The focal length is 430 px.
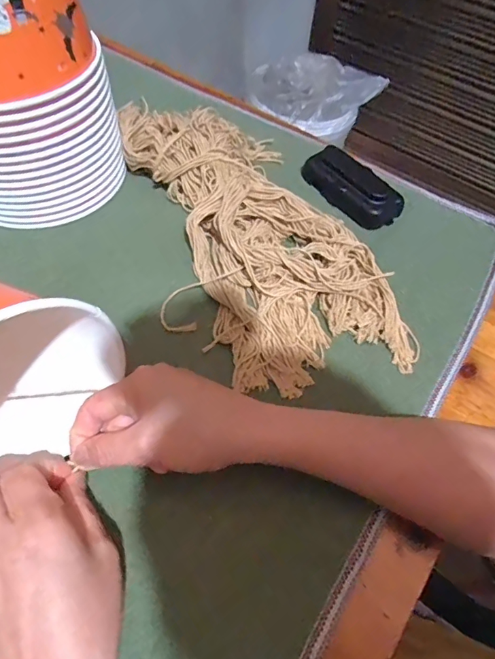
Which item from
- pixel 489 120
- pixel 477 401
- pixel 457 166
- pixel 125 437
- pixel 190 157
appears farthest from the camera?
pixel 457 166

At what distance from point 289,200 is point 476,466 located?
26.6 centimetres

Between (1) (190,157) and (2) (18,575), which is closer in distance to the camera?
(2) (18,575)

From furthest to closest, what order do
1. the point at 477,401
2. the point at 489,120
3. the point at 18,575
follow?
the point at 489,120, the point at 477,401, the point at 18,575

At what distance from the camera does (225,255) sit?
371mm

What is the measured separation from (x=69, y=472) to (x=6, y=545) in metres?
0.063

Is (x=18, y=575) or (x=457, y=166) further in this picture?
(x=457, y=166)

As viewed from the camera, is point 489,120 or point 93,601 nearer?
point 93,601

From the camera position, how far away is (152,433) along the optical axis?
0.823ft

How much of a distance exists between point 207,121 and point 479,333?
332 millimetres

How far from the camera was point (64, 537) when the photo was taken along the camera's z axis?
0.715ft

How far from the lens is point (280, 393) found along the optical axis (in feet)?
1.073

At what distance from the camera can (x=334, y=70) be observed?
1164mm

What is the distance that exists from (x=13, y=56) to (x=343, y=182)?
0.291 m

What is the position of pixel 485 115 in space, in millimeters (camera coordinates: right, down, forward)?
(698, -630, 1258)

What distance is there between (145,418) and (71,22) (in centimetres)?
29.4

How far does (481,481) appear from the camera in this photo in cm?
25.6

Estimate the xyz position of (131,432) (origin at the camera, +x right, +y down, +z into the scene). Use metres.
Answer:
(-0.069, 0.061, 0.255)

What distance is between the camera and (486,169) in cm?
139.1

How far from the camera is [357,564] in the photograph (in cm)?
27.4

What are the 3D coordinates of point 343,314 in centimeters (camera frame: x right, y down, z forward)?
(8.0, -1.3, 35.7)

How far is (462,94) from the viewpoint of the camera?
1.272 meters

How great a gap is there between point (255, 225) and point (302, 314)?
0.100 meters
